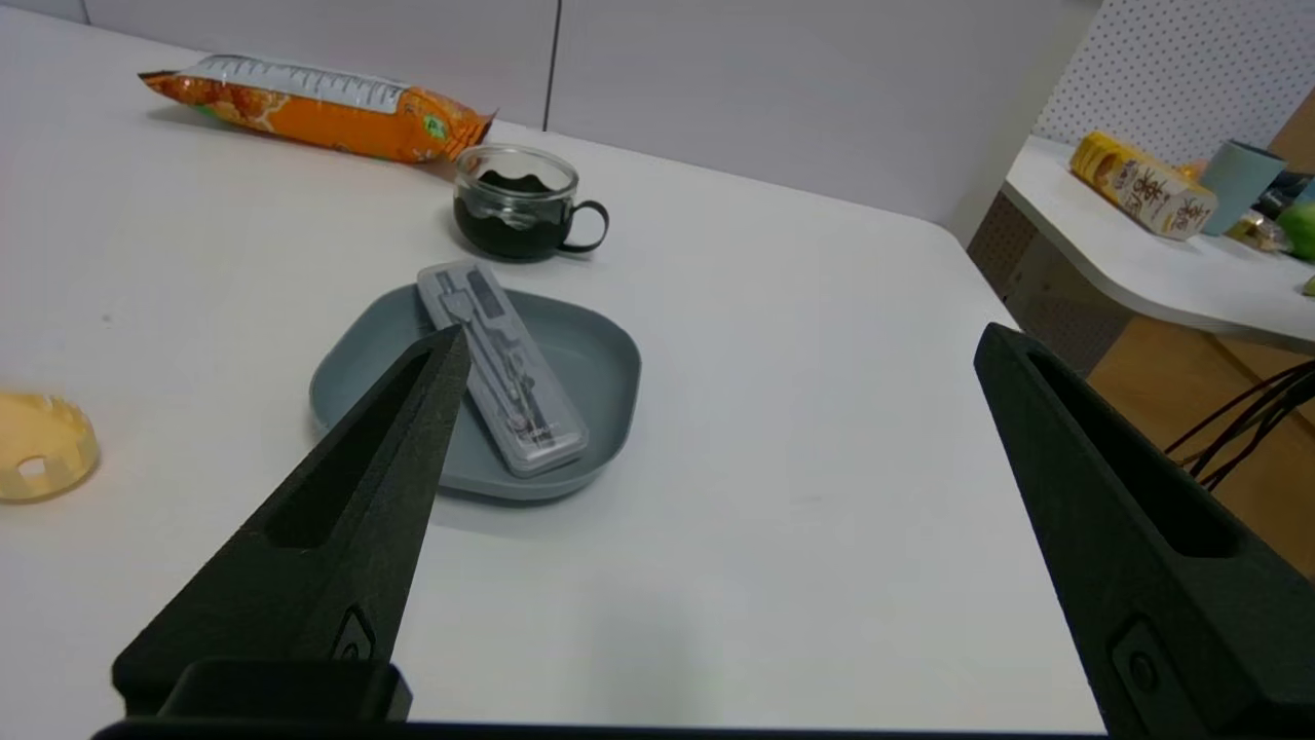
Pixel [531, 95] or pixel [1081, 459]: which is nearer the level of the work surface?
Pixel [531, 95]
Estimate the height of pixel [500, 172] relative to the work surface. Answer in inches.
Around 1.4 in
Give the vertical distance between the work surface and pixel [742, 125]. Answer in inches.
Around 1.8 in
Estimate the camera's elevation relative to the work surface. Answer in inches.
Around 8.6 in
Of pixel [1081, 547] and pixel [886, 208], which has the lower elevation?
Pixel [886, 208]
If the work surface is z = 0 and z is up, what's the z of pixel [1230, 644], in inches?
Around 6.8 in
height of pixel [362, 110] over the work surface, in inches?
Around 1.4 in
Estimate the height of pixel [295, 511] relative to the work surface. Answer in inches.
Around 5.9 in
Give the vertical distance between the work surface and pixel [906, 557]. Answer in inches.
Around 0.0 in
